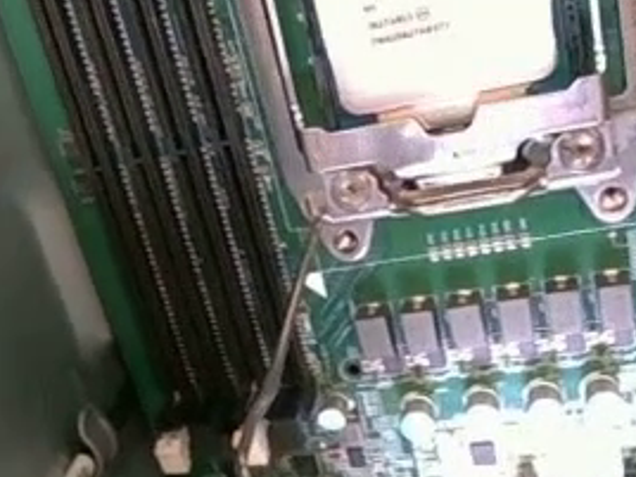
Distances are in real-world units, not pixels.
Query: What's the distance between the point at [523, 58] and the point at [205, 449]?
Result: approx. 11.4 cm
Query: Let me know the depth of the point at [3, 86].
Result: approx. 20.7 cm
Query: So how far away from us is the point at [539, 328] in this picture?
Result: approx. 20.6 cm
